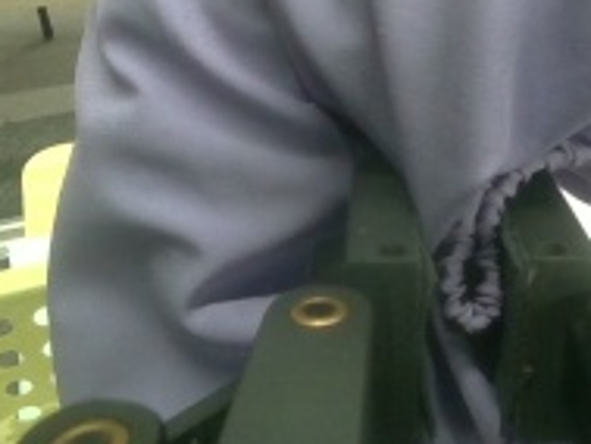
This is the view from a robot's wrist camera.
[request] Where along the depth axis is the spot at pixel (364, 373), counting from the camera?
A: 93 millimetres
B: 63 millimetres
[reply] B
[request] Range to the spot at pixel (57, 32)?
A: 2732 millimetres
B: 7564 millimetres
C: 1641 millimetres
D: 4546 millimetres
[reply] C
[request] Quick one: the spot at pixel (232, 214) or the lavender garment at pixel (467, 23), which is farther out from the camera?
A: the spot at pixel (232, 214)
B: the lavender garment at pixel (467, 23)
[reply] A
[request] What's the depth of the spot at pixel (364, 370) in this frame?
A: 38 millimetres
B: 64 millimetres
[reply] B
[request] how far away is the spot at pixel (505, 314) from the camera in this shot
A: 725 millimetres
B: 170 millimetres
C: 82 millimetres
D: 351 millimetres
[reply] C
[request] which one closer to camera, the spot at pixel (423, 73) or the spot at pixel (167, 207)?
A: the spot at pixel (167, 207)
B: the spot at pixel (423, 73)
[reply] B
